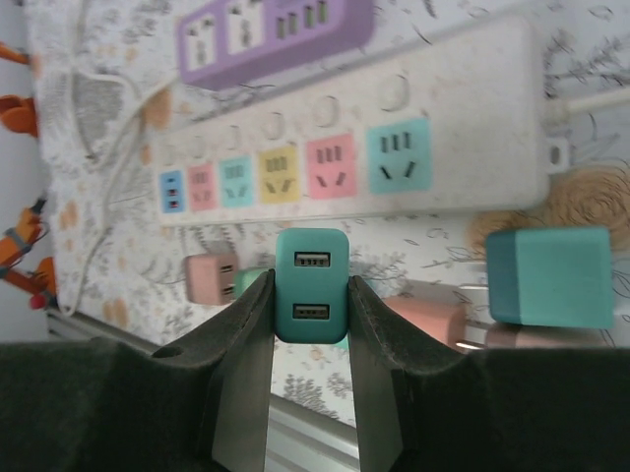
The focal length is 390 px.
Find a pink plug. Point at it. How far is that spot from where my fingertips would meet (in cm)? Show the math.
Where the fingertips would meet: pixel (312, 284), depth ≈ 14.9 cm
Pink plug: pixel (212, 278), depth ≈ 30.8 cm
Ahead = object depth - fingertip depth = 30.8 - 14.9 = 15.9 cm
Right of the fingertips ≈ -8.2 cm
Down from the fingertips ≈ 1.6 cm
Distance = √(ahead² + right² + down²) = √(15.9² + (-8.2)² + 1.6²) = 18.0 cm
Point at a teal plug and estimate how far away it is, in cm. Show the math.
Pixel: (312, 258)
Edge pixels: (309, 342), (313, 229)
Size in pixels = √((313 - 309)² + (342 - 229)²) = 113 px
Actual size ≈ 3.9 cm
Distance from the camera = focal length · actual size / size in pixels = 390 · 3.9 / 113 = 13.5 cm
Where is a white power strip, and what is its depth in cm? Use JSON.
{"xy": [472, 88], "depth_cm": 16.5}
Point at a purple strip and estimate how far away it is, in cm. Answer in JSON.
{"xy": [277, 24], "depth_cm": 23.1}
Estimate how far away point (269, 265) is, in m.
0.302
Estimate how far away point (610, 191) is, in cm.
16.3
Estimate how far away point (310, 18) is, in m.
0.215
